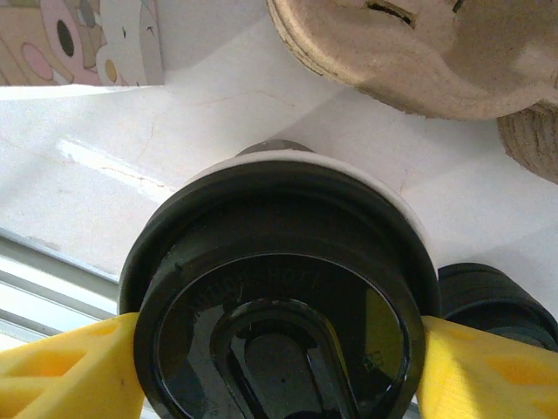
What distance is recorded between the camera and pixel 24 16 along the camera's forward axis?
0.252 ft

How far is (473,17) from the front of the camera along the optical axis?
129mm

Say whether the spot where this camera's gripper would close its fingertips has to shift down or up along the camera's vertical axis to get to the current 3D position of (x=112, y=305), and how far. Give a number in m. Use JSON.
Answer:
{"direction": "down", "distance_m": 0.028}

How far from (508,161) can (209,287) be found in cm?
19.8

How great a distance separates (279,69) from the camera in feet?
0.586

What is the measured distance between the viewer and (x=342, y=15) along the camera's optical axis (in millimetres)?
103

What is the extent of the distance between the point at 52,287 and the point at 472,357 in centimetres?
23.7

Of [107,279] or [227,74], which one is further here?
[107,279]

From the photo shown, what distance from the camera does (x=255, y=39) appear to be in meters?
0.173

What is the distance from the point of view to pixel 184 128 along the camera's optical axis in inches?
7.41

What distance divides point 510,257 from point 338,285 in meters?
0.199

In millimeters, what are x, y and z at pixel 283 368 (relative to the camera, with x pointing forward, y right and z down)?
(83, 2, 39)

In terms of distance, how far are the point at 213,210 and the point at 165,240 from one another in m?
0.016

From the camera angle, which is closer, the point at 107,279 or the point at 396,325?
the point at 396,325

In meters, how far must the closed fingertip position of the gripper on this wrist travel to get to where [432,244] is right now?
0.156

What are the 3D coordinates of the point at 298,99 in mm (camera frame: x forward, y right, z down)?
(184, 11, -59)

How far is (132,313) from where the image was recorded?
3.50 inches

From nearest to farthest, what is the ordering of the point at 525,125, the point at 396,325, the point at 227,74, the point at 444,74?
the point at 396,325
the point at 444,74
the point at 525,125
the point at 227,74

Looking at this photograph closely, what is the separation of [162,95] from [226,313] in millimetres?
141

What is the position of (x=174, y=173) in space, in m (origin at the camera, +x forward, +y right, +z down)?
(0.197, -0.059, -0.021)

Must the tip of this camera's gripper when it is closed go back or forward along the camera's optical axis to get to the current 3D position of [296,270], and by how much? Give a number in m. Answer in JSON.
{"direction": "back", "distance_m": 0.017}

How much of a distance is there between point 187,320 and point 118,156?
14.3cm

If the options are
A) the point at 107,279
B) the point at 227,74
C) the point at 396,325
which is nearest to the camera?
the point at 396,325

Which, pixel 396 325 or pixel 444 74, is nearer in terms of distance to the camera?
pixel 396 325

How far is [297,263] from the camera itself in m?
0.077

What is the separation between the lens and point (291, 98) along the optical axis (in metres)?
0.184

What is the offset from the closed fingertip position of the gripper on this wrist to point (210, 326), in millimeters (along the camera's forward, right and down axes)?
(-12, -17, -6)
